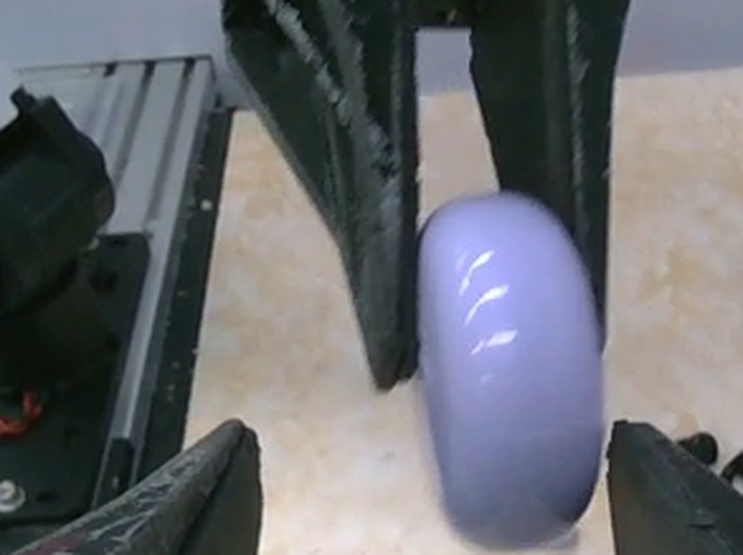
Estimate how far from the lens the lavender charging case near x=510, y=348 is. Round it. It's about 12 centimeters away.
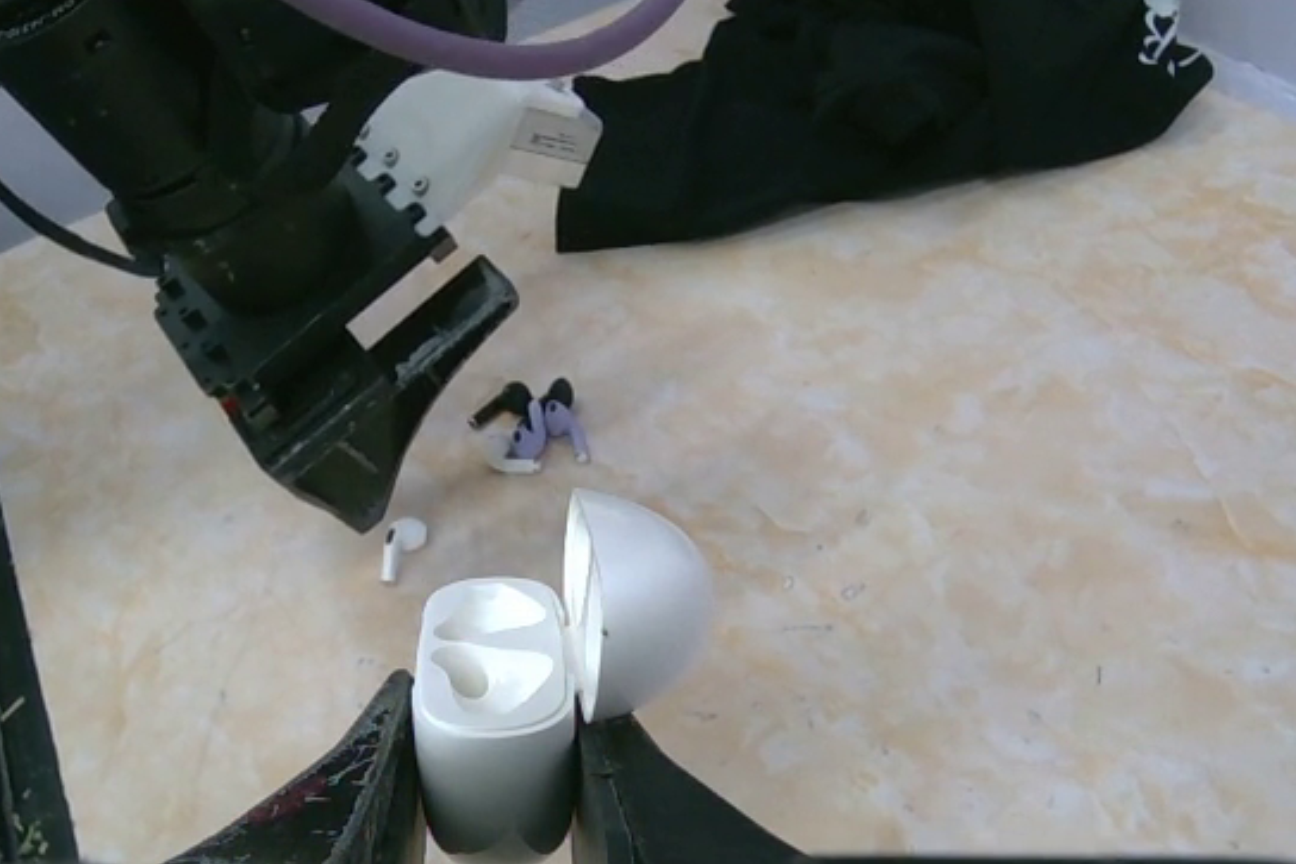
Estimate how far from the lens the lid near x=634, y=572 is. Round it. It's about 12 centimeters away.
